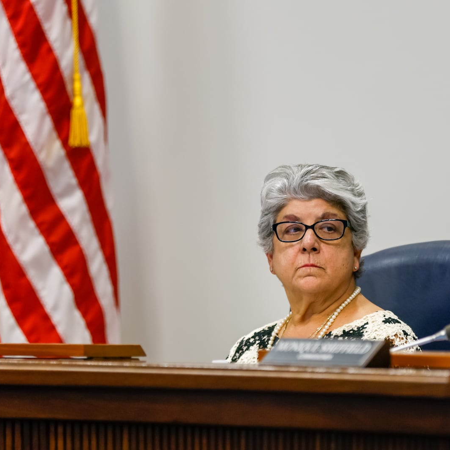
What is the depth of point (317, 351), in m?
6.074
